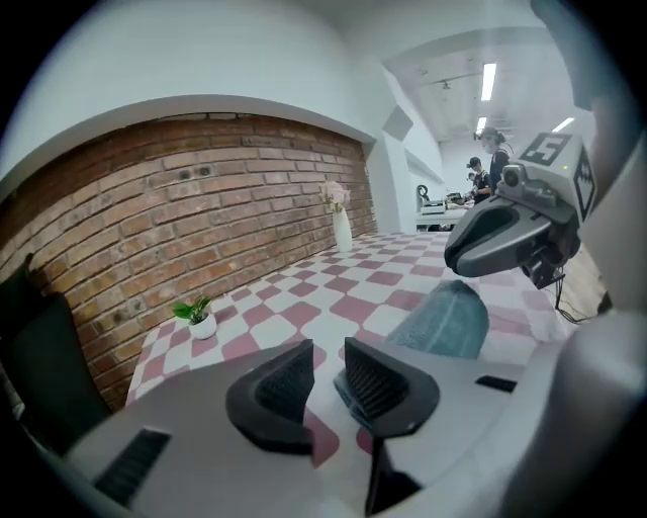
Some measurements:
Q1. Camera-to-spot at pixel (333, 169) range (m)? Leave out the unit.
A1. 0.823

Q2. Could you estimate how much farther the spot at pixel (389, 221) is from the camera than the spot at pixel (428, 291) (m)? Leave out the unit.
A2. 0.824

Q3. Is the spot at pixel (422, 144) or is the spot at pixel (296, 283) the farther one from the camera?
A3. spot at pixel (422, 144)

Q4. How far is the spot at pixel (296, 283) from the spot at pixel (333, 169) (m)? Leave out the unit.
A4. 0.728

